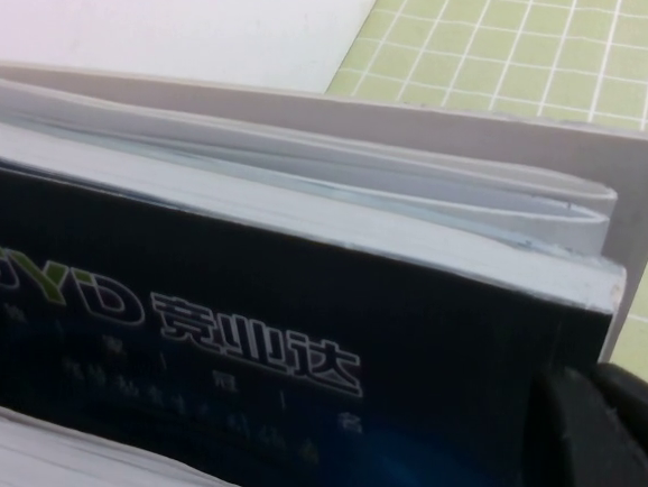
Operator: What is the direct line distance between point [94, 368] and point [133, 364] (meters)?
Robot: approx. 0.021 meters
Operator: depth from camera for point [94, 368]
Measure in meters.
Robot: approx. 0.212 meters
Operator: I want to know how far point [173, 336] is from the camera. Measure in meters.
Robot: approx. 0.179 meters
